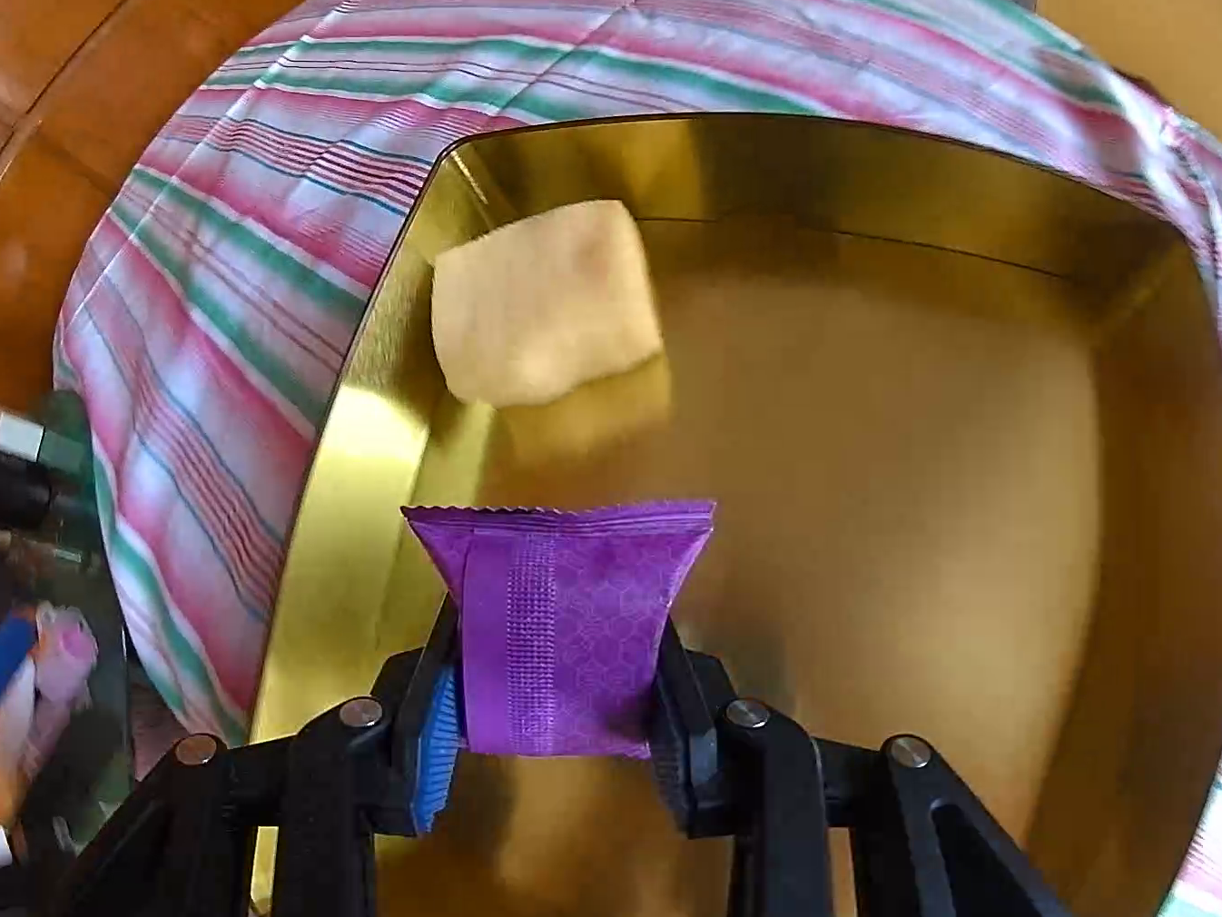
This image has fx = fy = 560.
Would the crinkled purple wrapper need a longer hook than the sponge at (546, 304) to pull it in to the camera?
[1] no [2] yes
[1]

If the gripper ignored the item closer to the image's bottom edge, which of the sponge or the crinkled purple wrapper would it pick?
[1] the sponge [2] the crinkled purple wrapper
[1]

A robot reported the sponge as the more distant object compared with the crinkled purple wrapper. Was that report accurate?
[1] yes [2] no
[1]

